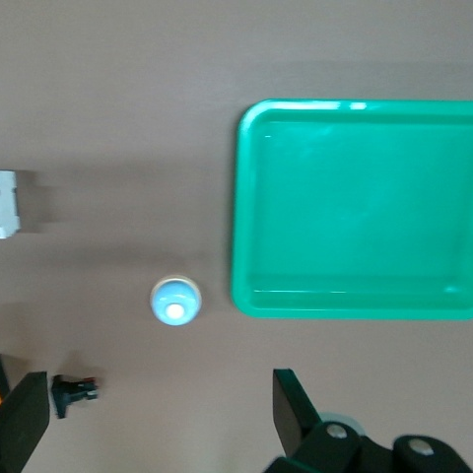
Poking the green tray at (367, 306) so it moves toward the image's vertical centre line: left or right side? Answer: right
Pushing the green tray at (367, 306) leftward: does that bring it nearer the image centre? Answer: yes
